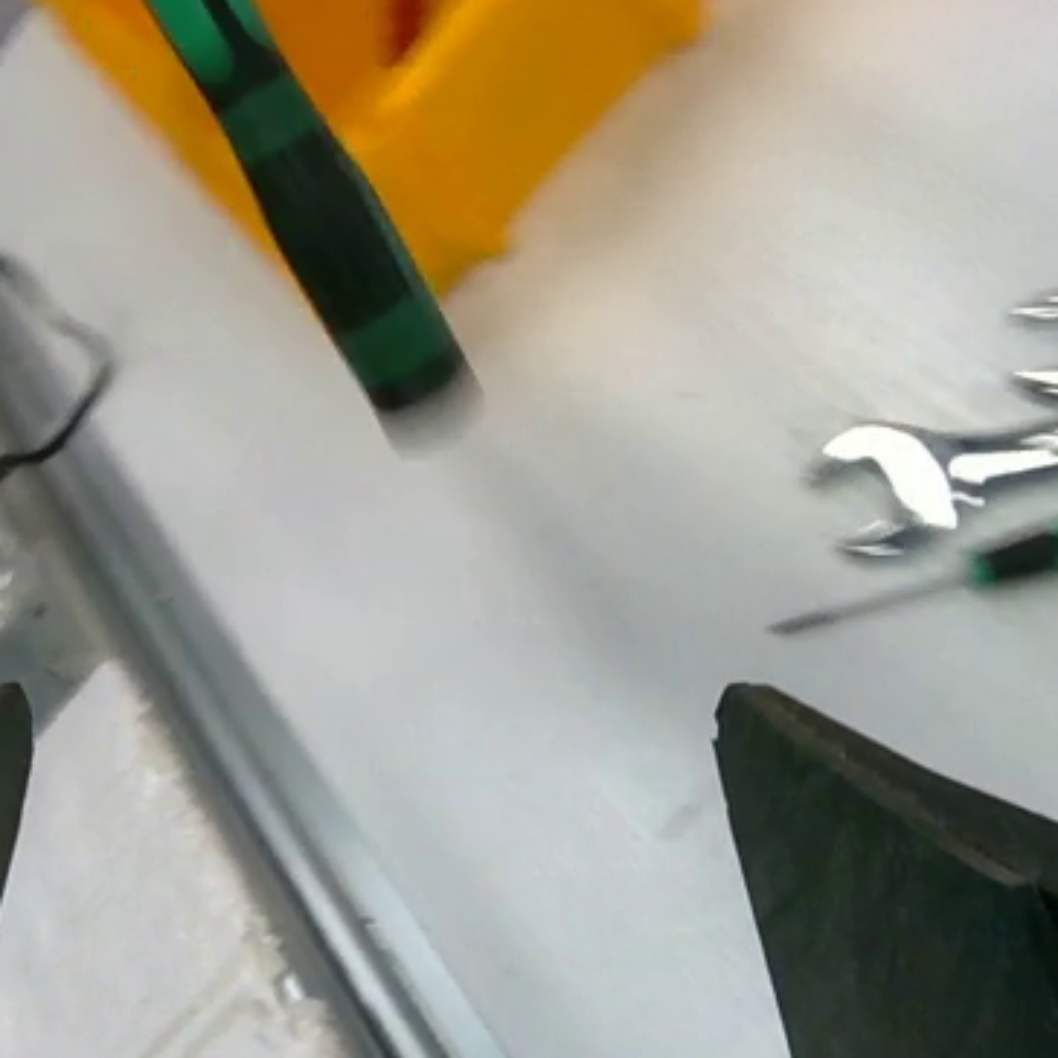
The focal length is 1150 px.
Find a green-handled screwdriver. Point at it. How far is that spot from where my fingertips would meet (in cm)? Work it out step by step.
Where the fingertips would meet: pixel (368, 720), depth ≈ 14.9 cm
Green-handled screwdriver: pixel (341, 242), depth ≈ 15.7 cm
Forward = object depth - fingertip depth = 15.7 - 14.9 = 0.8 cm
Right of the fingertips ≈ -0.4 cm
Down from the fingertips ≈ -6.4 cm
Total distance = √(forward² + right² + down²) = √(0.8² + (-0.4)² + (-6.4)²) = 6.5 cm
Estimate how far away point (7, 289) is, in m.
0.534
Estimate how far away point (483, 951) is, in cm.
31.8
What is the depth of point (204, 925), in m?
0.366
